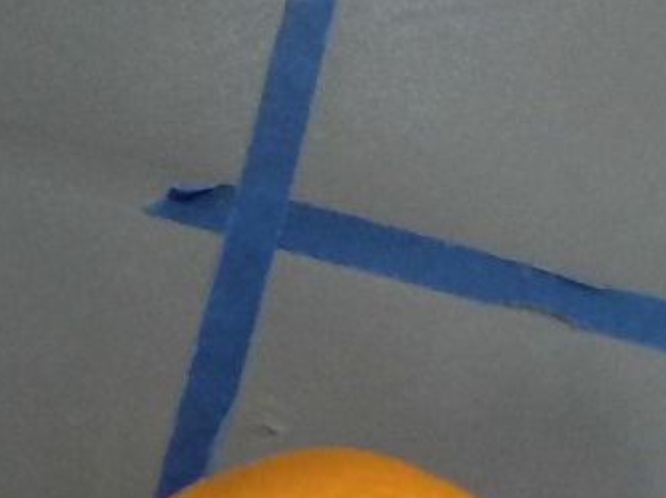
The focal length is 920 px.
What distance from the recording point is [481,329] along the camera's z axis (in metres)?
0.180

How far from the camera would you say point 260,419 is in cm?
16.9

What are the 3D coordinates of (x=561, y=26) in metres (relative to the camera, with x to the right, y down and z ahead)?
(0.047, -0.046, 0.193)

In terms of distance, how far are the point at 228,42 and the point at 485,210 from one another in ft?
0.197

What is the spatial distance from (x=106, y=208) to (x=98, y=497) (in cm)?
5.1

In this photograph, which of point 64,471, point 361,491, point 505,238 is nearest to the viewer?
point 361,491

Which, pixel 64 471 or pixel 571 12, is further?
pixel 571 12

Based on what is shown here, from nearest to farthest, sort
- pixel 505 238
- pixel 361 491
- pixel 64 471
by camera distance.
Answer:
pixel 361 491
pixel 64 471
pixel 505 238

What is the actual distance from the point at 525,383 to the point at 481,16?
74 millimetres

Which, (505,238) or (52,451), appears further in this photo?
(505,238)

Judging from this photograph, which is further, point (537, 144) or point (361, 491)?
point (537, 144)

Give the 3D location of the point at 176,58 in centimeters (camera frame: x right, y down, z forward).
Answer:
(-3.0, -3.7, 17.6)

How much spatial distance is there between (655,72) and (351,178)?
0.069 meters

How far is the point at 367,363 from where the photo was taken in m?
0.175

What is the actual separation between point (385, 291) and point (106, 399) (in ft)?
0.182

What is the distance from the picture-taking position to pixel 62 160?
168mm

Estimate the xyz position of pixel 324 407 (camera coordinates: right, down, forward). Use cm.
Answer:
(-0.2, 2.9, 17.2)

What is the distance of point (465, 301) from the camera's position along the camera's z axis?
0.180 m

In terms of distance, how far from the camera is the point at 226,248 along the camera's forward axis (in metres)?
0.172

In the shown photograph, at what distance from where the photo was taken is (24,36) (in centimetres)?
17.0

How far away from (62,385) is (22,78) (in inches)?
2.28

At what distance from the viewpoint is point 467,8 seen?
189 millimetres

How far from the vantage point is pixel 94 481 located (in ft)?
0.531
